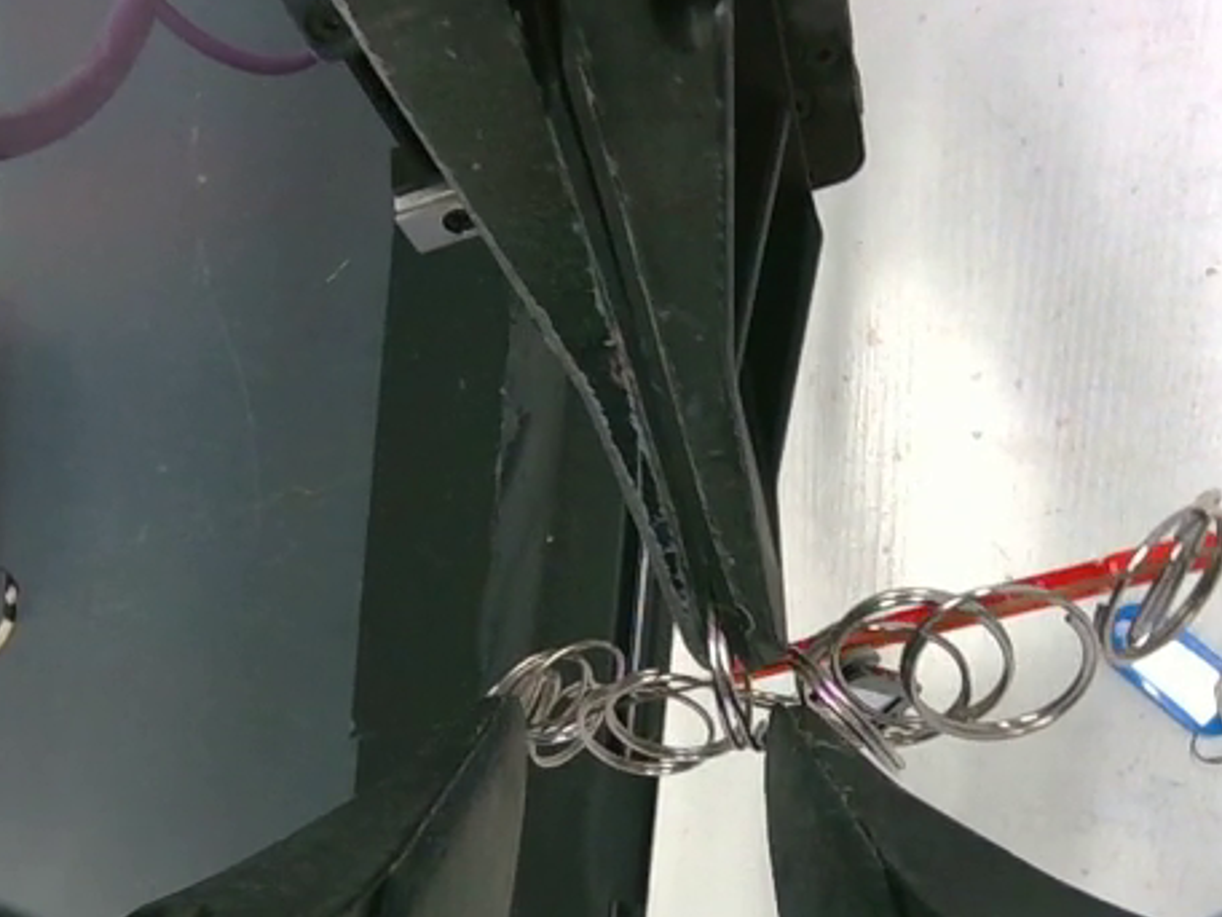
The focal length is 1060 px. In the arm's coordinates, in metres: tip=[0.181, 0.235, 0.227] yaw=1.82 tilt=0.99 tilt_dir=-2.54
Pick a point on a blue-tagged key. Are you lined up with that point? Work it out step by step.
Blue-tagged key: at (1180, 679)
Spot straight below the gripper: (963, 675)
Offset right in the picture: about 0.065 m
Offset up in the picture: about 0.001 m
Picture right, in the arm's axes = (cos(yaw), sin(yaw)) = (cos(1.82), sin(1.82)) = (-0.247, 0.969)
Picture up, in the arm's axes = (-sin(yaw), cos(yaw)) = (-0.969, -0.247)
Move = offset right * picture right + offset up * picture up = 0.065 * (-0.247, 0.969) + 0.001 * (-0.969, -0.247) = (-0.017, 0.063) m
Target = tip + move = (0.181, 0.235) + (-0.017, 0.063) = (0.164, 0.298) m
Length of the move = sqrt((-0.017)^2 + 0.063^2) = 0.065 m
Lined up (within 0.02 m)? 0.065 >= 0.02, so no
